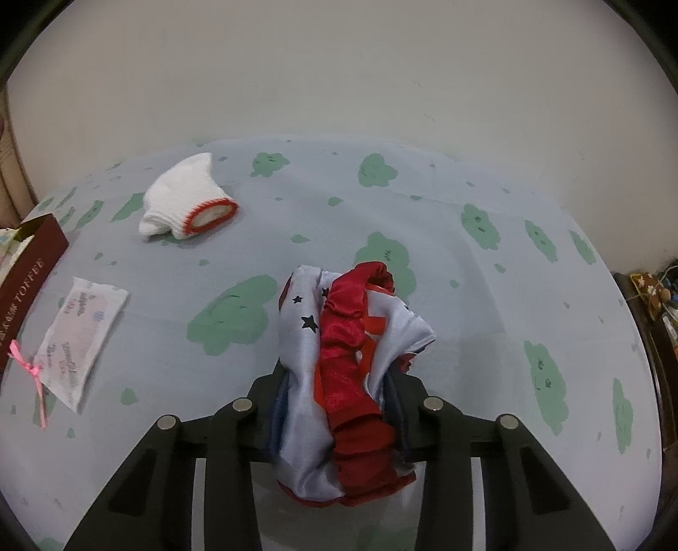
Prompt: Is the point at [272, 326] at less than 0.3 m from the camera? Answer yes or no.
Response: yes

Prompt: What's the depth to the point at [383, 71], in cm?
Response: approx. 23.7 cm

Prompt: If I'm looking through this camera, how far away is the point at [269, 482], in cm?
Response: approx. 9.2 cm

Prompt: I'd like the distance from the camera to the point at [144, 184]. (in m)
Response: approx. 0.264 m

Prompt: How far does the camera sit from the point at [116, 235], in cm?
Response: approx. 19.8 cm

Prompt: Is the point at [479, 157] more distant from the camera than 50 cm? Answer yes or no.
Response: no

